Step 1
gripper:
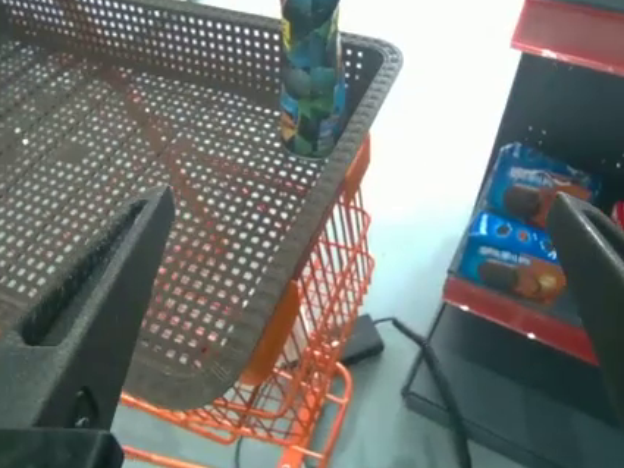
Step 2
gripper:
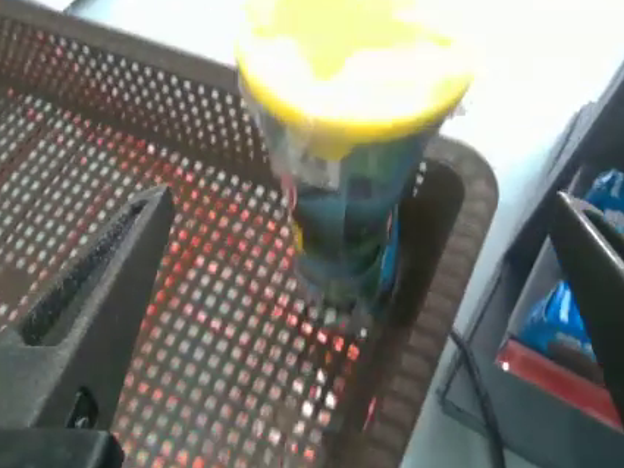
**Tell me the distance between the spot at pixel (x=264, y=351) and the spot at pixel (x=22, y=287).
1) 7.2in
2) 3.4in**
1) 7.2in

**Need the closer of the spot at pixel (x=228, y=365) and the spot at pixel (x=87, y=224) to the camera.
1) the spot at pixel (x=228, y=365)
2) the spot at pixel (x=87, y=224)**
1) the spot at pixel (x=228, y=365)

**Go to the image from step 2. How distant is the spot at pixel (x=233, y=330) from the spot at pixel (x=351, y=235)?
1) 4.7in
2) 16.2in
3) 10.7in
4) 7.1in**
4) 7.1in

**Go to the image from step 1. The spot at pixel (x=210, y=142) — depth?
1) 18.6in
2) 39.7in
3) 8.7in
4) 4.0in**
1) 18.6in

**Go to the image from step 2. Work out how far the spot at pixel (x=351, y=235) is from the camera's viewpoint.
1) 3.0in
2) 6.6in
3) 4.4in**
2) 6.6in

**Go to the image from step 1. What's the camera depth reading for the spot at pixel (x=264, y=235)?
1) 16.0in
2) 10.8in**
1) 16.0in

